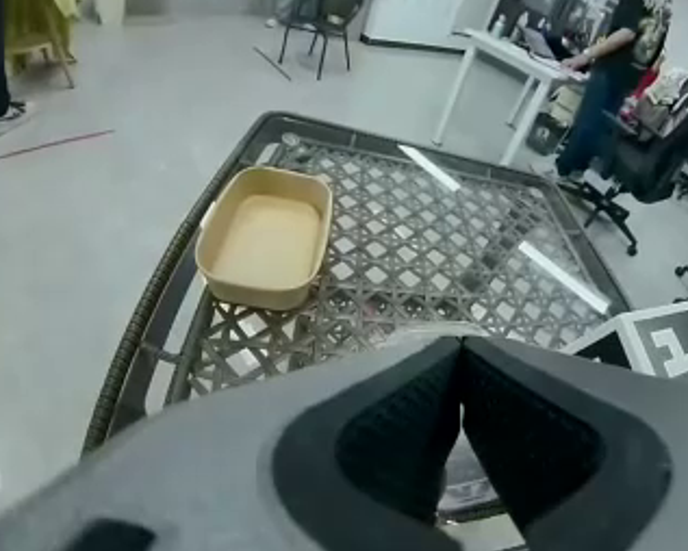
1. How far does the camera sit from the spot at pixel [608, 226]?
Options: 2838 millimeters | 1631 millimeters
1631 millimeters
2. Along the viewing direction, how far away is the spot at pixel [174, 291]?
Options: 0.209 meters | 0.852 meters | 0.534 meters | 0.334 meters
0.334 meters
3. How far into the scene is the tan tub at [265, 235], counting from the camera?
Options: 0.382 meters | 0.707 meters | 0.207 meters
0.382 meters
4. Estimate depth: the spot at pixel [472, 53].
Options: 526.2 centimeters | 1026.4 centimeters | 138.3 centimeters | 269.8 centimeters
138.3 centimeters
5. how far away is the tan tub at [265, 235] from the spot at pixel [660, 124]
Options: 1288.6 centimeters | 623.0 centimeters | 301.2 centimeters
301.2 centimeters
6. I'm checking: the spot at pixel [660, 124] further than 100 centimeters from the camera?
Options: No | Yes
Yes
